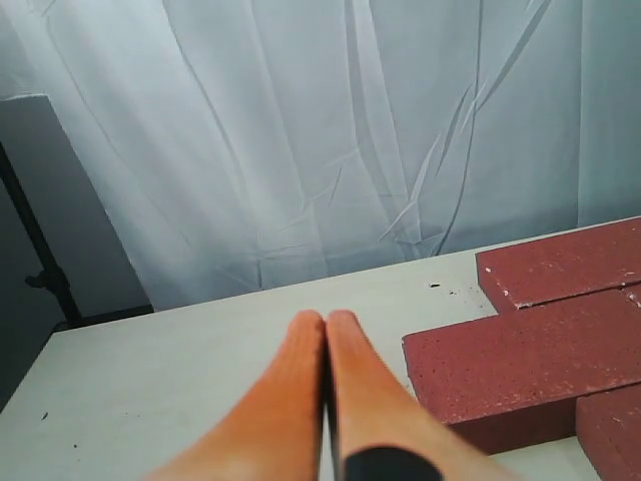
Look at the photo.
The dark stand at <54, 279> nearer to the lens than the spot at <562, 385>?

nope

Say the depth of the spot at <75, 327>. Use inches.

roughly 30.9 in

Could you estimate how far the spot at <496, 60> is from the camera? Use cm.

roughly 69.9 cm

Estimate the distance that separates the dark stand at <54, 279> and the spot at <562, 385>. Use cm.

roughly 70.1 cm

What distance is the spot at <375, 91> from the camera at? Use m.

roughly 0.701 m

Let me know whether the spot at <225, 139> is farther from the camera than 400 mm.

yep

